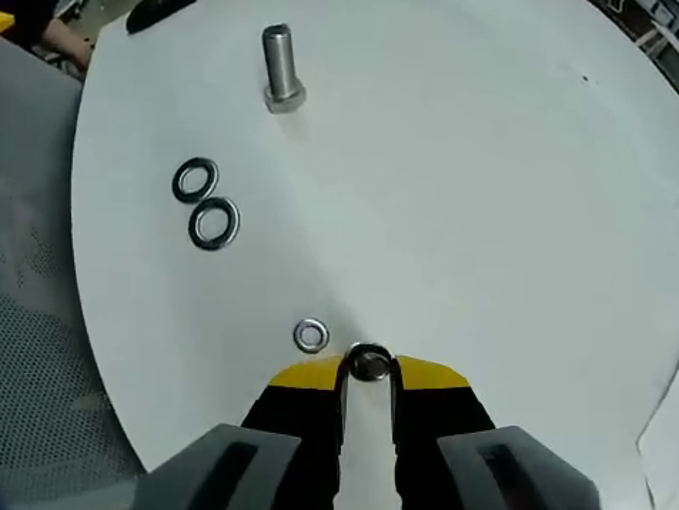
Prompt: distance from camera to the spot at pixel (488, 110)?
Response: It's about 0.214 m away.

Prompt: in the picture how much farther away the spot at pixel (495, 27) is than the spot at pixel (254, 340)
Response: The spot at pixel (495, 27) is 0.100 m farther back.

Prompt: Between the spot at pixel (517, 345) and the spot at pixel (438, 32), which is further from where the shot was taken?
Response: The spot at pixel (438, 32) is more distant.

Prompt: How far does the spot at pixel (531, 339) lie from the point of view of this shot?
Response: I'd estimate 0.162 m.

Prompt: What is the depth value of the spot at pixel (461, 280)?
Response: Roughly 0.173 m.

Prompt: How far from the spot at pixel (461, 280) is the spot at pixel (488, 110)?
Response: Roughly 0.154 m.

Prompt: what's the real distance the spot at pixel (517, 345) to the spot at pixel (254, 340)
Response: About 0.159 m, straight-line.

